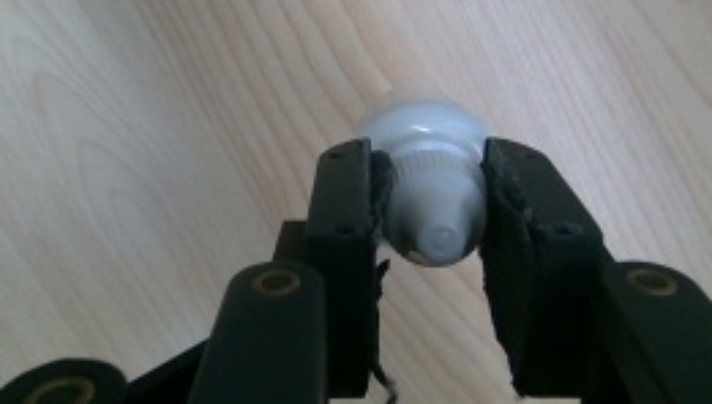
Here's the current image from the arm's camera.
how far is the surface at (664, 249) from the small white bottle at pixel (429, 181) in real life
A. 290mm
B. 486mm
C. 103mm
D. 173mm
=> D. 173mm
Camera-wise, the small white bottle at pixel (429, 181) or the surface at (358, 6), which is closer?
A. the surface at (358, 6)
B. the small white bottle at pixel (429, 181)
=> B. the small white bottle at pixel (429, 181)
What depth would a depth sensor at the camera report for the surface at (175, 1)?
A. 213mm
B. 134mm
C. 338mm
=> A. 213mm
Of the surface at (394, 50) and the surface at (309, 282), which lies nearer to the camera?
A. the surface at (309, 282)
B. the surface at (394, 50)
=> A. the surface at (309, 282)
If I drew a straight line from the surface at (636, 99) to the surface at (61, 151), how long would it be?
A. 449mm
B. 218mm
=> B. 218mm
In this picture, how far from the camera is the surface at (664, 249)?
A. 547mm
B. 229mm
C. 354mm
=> B. 229mm
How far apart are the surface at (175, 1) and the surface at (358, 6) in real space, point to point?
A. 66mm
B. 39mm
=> A. 66mm
